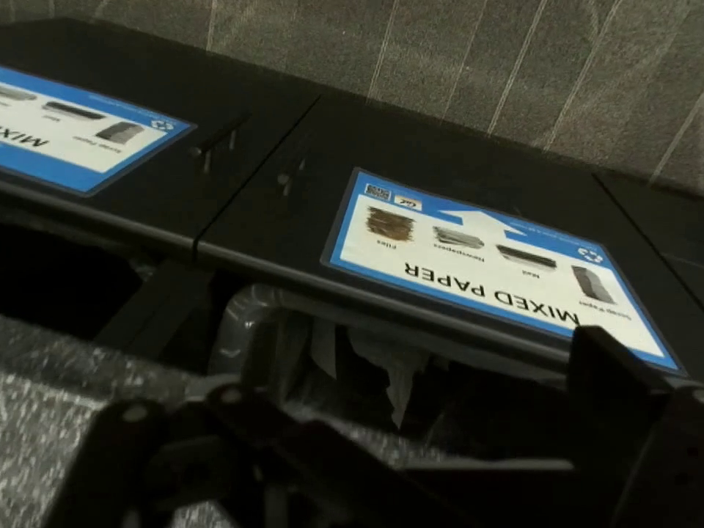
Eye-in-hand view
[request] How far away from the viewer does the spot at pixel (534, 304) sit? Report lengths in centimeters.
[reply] 44.8
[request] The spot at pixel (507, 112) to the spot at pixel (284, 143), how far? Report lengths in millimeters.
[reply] 530
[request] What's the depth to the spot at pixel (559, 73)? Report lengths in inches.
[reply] 37.5
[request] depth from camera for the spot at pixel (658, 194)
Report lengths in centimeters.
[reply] 90.7
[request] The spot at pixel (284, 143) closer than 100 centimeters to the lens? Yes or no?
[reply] yes
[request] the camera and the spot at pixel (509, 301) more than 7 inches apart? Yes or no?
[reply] yes
